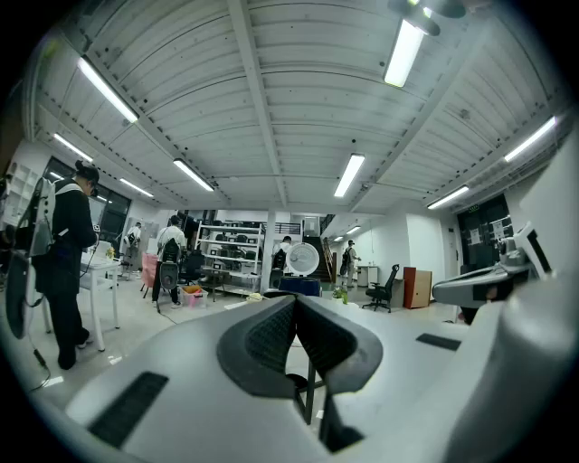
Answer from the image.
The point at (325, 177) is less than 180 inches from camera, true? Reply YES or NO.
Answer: YES
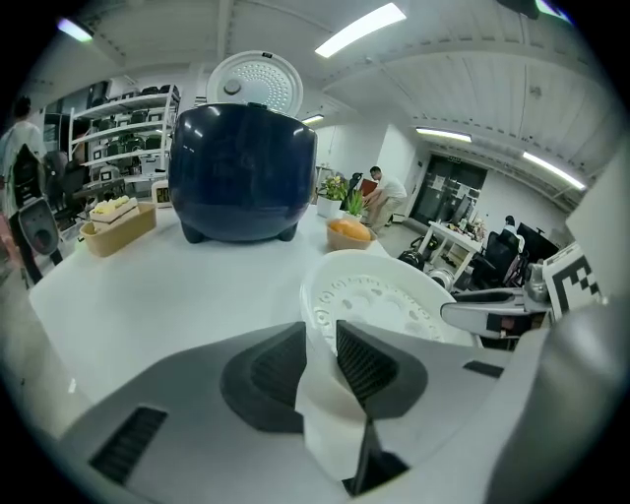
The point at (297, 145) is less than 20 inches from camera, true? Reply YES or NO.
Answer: YES
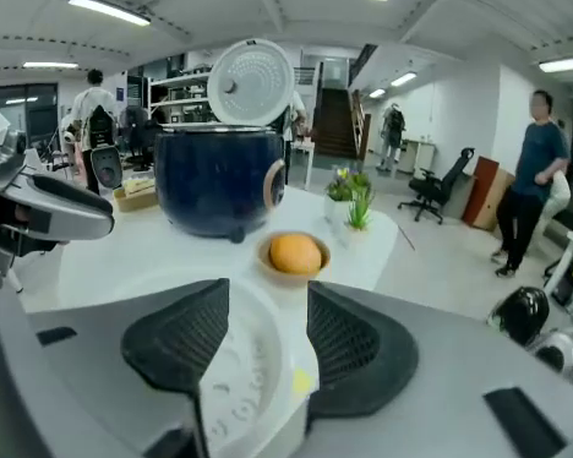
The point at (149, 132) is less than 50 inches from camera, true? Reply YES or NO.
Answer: NO
